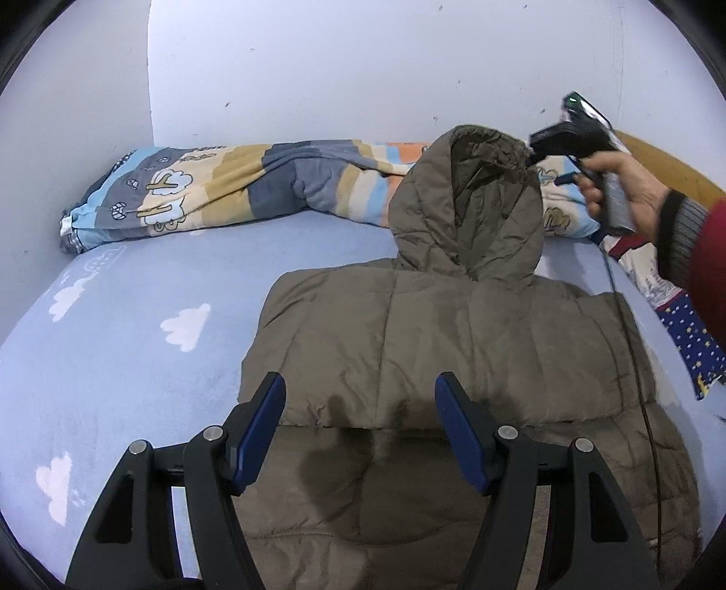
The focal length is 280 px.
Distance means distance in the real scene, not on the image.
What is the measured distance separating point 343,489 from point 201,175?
633mm

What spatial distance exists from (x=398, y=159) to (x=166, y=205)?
1.684 ft

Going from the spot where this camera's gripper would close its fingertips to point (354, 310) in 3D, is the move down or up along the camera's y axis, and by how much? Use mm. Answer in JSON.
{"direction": "up", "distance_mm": 29}

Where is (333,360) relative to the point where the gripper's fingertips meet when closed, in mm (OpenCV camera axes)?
(-20, 7, 69)

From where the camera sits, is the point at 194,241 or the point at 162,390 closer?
the point at 162,390

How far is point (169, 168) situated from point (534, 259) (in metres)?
0.805

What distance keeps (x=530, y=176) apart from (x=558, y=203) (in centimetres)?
20.3

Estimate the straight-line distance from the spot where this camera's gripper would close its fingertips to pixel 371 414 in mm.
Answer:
62

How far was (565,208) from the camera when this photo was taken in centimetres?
47.5

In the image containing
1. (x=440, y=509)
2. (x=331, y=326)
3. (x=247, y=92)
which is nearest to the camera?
(x=440, y=509)

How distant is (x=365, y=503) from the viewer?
0.150 m

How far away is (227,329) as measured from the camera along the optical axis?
305 millimetres

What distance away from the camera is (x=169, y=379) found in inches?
9.51

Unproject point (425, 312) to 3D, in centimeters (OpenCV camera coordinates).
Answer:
(5.4, 0.8, 22.8)

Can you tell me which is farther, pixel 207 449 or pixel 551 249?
pixel 551 249

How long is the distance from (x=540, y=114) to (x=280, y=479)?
1.226 meters

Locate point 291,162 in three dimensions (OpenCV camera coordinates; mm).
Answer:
(-131, -269, 473)

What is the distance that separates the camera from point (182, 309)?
326 millimetres

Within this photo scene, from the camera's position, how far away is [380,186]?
483 millimetres

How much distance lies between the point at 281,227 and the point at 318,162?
14.5 cm

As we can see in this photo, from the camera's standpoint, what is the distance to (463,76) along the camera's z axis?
2.143 feet

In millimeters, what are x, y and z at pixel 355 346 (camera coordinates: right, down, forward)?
(-4, 32, 207)

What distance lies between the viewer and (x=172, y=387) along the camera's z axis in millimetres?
235

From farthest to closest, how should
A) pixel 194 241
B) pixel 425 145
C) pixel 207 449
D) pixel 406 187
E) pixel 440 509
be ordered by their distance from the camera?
pixel 425 145 > pixel 194 241 > pixel 406 187 > pixel 440 509 > pixel 207 449

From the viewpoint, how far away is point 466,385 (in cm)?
18.0

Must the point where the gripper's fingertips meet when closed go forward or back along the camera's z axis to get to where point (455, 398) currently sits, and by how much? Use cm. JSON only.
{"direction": "back", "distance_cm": 3.7}

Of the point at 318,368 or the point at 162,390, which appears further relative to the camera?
the point at 162,390
